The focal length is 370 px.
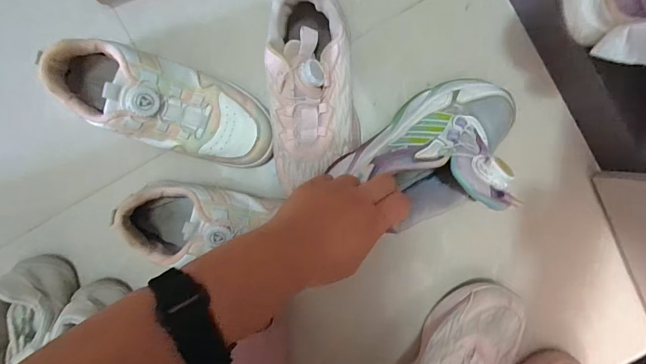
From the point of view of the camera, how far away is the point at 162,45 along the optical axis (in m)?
0.441

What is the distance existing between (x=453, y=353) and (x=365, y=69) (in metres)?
0.338

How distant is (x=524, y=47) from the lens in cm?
44.6

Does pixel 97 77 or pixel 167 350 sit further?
pixel 97 77

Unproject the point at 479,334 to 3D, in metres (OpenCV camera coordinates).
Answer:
(0.175, 0.170, 0.418)

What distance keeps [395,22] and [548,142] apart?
0.242 meters

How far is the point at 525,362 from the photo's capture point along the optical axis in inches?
18.36

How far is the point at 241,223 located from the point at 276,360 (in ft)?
0.661

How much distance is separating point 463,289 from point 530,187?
15.4 centimetres

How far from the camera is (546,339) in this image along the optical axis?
47.2 cm

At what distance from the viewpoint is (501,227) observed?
0.471 meters

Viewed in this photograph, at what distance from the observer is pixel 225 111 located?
0.393m

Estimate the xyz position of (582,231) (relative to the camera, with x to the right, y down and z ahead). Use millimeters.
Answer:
(324, 61, 464)

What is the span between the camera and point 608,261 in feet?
1.503

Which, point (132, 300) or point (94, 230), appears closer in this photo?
point (132, 300)

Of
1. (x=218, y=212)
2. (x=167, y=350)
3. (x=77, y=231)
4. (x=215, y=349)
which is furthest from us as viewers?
(x=77, y=231)

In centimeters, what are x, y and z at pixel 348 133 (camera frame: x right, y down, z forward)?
(2.8, -5.4, 39.8)

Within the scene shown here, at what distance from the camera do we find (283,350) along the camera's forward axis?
1.563 feet

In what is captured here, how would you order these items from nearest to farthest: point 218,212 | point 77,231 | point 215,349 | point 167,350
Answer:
point 167,350, point 215,349, point 218,212, point 77,231

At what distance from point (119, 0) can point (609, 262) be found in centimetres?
68.0

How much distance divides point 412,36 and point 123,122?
0.341 m

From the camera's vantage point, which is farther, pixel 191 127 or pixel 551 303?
pixel 551 303

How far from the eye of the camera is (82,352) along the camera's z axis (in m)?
0.195
